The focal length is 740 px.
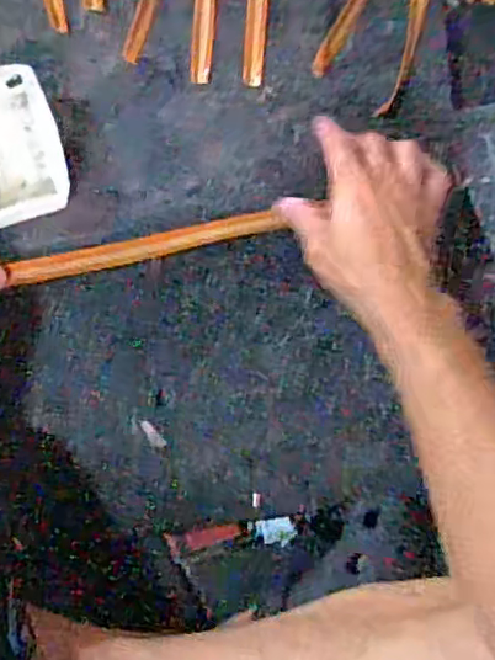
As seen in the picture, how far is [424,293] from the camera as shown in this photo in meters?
0.472

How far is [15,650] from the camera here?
1.444 ft

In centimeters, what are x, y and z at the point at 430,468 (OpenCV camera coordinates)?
(10.6, 8.2, 45.6)

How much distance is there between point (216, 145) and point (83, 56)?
0.126 m

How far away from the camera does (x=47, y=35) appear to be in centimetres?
55.6

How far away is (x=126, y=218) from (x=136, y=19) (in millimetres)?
158

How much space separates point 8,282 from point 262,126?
23.6 centimetres

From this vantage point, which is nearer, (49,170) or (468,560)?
(468,560)

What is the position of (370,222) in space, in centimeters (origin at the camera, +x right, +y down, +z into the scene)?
(7.6, -6.9, 48.9)

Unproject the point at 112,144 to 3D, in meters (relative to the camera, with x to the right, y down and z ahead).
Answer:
(-0.107, -0.146, 0.570)

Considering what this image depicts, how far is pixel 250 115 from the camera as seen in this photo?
0.585 m

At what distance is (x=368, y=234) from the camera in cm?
48.8

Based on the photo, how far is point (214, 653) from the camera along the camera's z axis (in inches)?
19.34

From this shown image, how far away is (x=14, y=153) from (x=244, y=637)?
14.77 inches

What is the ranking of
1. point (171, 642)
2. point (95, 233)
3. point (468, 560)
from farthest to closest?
point (95, 233)
point (171, 642)
point (468, 560)

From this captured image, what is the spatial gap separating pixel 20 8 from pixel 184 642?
1.578ft

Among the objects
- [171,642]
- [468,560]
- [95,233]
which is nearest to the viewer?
[468,560]

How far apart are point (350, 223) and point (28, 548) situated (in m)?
0.300

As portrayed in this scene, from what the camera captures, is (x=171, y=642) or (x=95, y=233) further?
(x=95, y=233)

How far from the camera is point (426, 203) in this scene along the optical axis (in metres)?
0.519

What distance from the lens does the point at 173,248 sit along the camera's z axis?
56.4cm

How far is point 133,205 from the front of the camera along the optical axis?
567 mm
